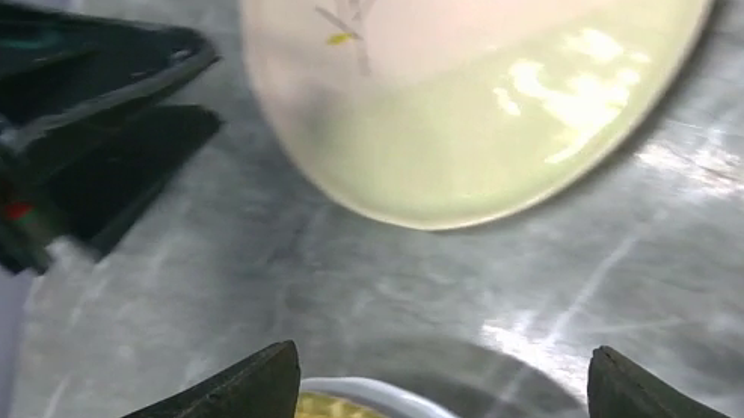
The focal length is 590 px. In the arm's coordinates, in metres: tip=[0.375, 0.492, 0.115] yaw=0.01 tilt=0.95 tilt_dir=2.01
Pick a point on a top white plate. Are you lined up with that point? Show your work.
Top white plate: pixel (445, 74)
Spot straight below the gripper: (569, 326)
Offset right in the picture ≈ -0.047 m
Offset up in the picture ≈ 0.100 m
Picture right, in the arm's axes = (cos(yaw), sin(yaw)) = (cos(0.01), sin(0.01)) = (1.000, 0.010)
Picture up, in the arm's axes = (-sin(yaw), cos(yaw)) = (-0.010, 1.000)
Move = offset right × picture right + offset up × picture up = -0.047 × (1.000, 0.010) + 0.100 × (-0.010, 1.000) = (-0.048, 0.100) m
Target = tip + move = (0.375, 0.492) + (-0.048, 0.100) = (0.327, 0.592) m
Distance to move = √((-0.048)² + 0.100²) = 0.111 m
Lined up (within 0.02 m)? 0.111 ≥ 0.02, so no
